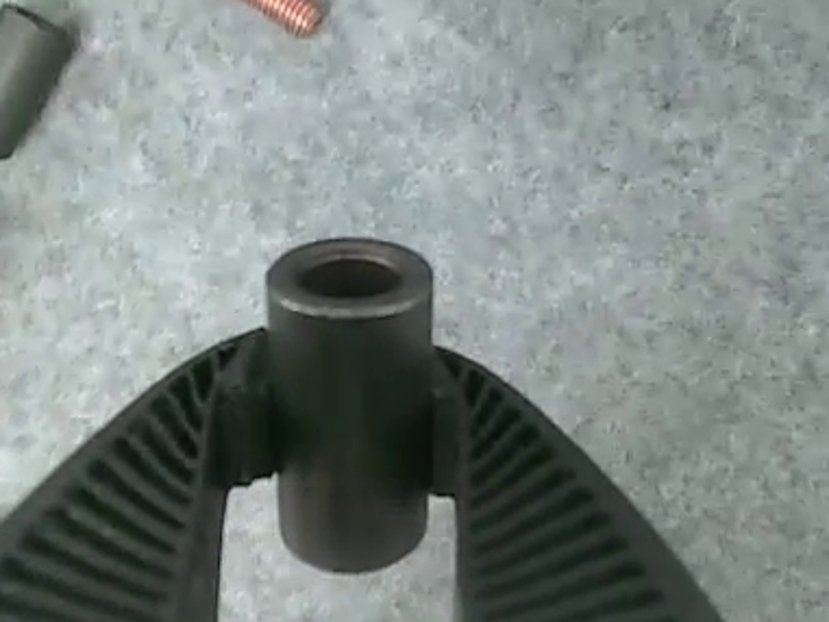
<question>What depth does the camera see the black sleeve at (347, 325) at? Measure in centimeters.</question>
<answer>Roughly 11.2 cm.</answer>
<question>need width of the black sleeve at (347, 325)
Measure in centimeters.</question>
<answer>My estimate is 1.9 cm.</answer>
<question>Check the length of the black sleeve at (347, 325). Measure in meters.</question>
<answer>0.043 m or so.</answer>
